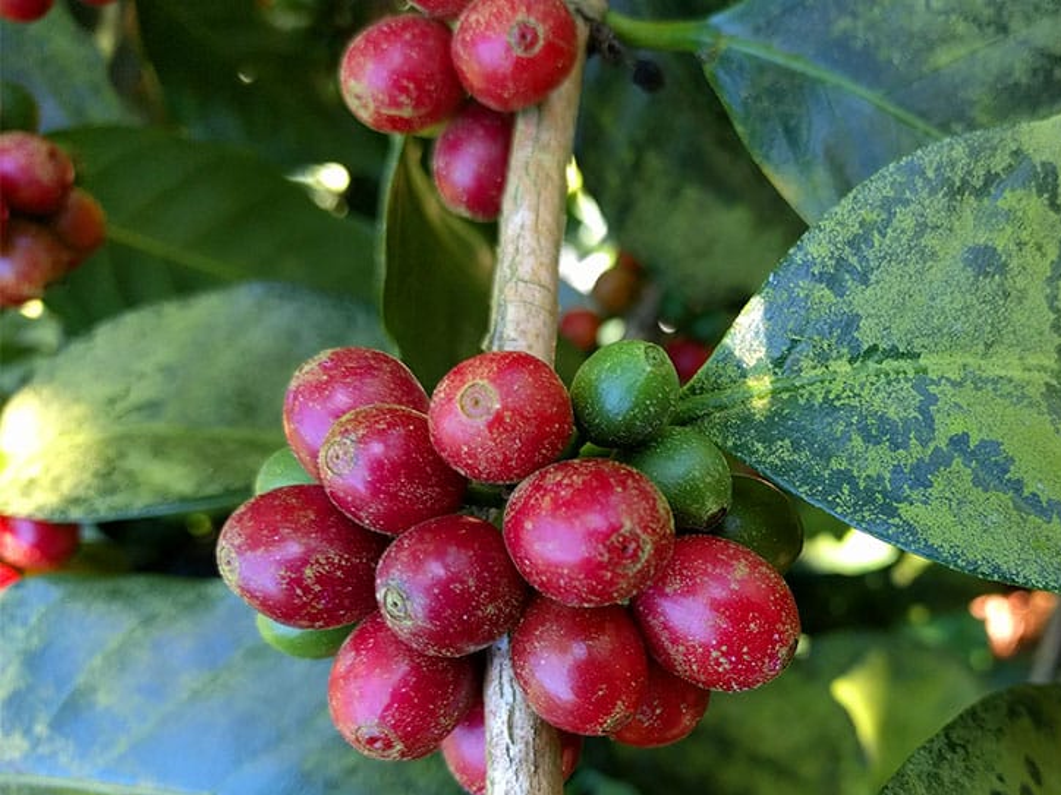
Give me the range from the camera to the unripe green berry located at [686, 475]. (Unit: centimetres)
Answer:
13.5 cm
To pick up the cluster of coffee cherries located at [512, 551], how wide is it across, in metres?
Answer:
0.051 m
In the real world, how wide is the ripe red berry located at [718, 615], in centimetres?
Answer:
1.4 cm
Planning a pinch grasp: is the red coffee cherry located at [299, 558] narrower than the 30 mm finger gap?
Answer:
Yes
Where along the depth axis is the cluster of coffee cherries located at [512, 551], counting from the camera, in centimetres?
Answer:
12.8 cm
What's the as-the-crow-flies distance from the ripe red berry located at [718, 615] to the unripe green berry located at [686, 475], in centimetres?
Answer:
1.5 cm
